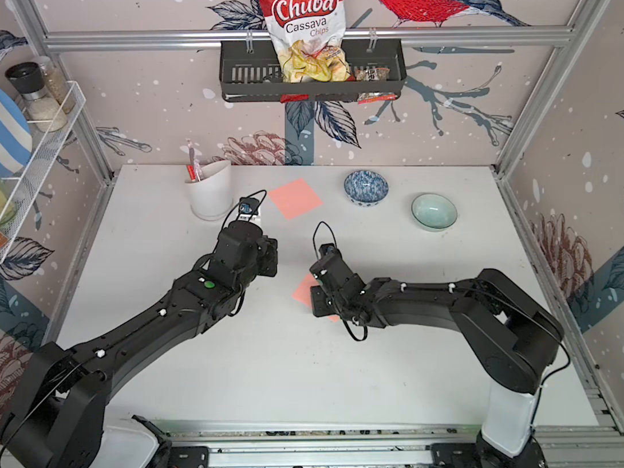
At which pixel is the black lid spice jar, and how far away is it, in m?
(47, 114), 0.849 m
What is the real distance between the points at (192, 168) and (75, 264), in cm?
40.1
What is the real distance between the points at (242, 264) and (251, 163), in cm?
64.8
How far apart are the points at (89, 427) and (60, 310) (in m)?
0.691
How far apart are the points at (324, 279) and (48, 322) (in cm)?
69.1
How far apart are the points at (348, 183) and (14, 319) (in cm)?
84.8
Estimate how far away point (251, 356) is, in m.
0.886
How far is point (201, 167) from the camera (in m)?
1.099
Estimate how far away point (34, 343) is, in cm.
93.2
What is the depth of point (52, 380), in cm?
47.0
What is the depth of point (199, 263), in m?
0.665
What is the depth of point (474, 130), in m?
1.214
